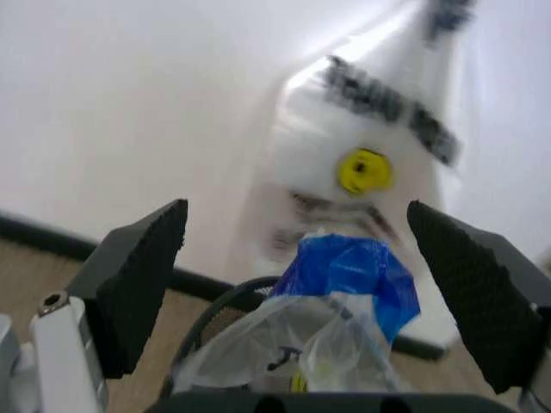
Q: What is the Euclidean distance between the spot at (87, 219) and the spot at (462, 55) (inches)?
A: 23.1 in
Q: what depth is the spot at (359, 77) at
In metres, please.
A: 0.344 m
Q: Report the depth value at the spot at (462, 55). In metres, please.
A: 0.356 m
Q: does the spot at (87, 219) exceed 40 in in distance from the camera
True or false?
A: False
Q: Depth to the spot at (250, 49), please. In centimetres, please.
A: 35.6 cm
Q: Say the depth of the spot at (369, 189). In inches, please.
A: 17.1 in
